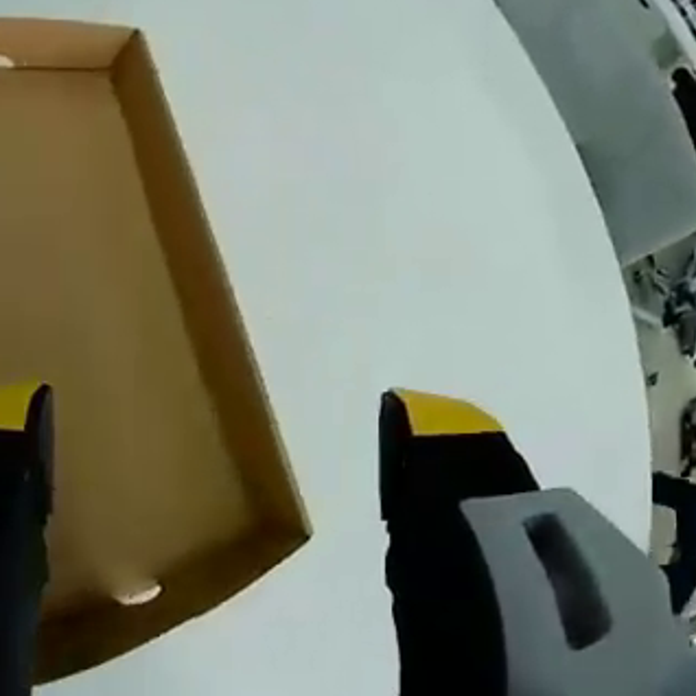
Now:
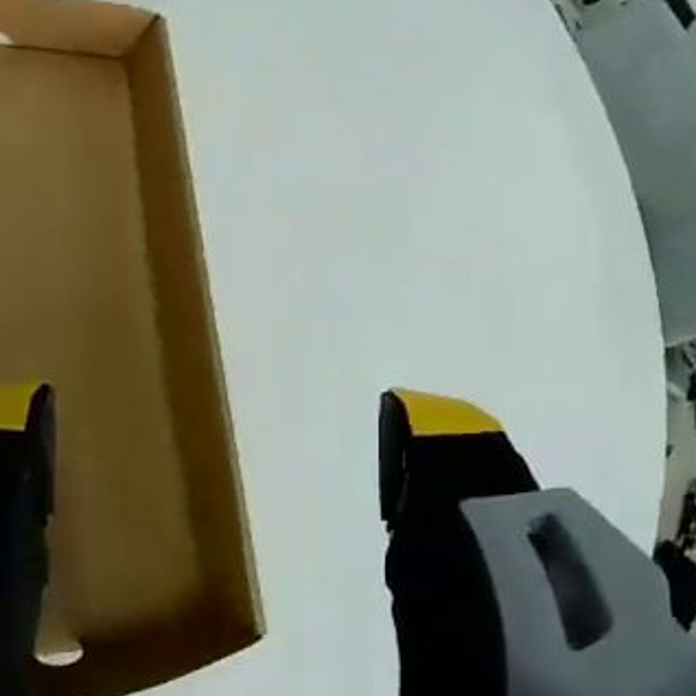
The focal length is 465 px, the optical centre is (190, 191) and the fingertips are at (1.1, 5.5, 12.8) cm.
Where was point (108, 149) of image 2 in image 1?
[110, 148]
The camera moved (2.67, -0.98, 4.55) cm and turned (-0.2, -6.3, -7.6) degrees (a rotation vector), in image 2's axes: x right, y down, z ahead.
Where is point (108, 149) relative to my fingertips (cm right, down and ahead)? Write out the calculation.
In image 1: (110, 148)
Lens distortion: small
Corrected for the turn = (110, 148) rotated by (0.2, 6.3, 7.6) degrees = (168, 140)
Disparity in x = 168 − 108 = 60 px
Pixels from centre = 168 − 190 = -22 px
Depth = (focal length × move right − pixels from centre × move ahead) / disparity = (465 × 2.67 − (-22) × 4.55) / 60 = (1241.55 − (-100.1)) / 60 = 1341.65 / 60 = 22.4 cm
Right of the camera = (x − centre x) × depth / focal length = (108 − 190) × 22.4 / 465 = -4.0 cm
Down from the camera = (y − centre y) × depth / focal length = (149 − 191) × 22.4 / 465 = -2.0 cm
Offset = (right, down, depth) − fingertips = (-4.0, -2.0, 22.4) − (1.1, 5.5, 12.8) = (-5.1, -7.5, 9.6) cm
Is that point where the fingertips would close? no
